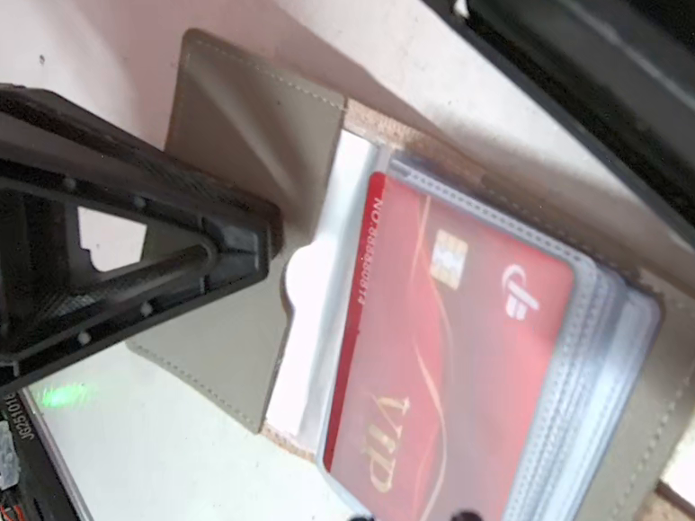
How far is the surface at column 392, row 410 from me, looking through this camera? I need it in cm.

15.3 centimetres

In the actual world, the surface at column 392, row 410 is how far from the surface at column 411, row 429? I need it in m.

0.007 metres

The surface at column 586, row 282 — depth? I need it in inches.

4.5 inches

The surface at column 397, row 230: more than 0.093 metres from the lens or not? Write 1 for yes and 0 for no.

1

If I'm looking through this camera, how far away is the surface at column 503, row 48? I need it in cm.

9.4 centimetres

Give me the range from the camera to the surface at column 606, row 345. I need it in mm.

115 millimetres

